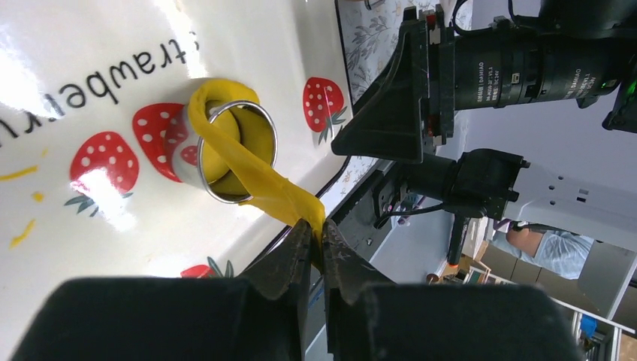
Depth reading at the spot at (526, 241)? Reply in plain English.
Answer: 1.735 m from the camera.
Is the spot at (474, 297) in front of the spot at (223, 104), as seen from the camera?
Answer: Yes.
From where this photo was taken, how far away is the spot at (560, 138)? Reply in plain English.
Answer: I'd estimate 0.633 m.
